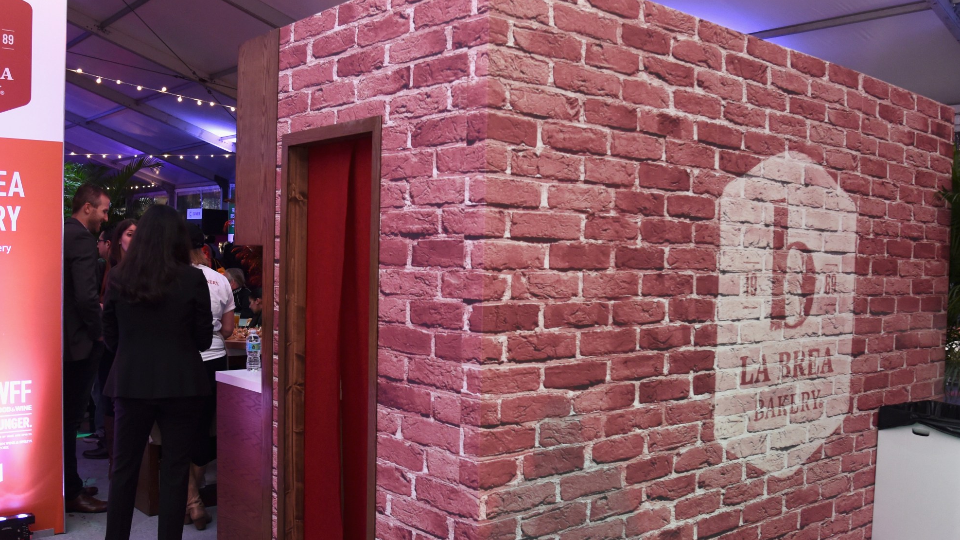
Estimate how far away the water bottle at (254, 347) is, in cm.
414.8
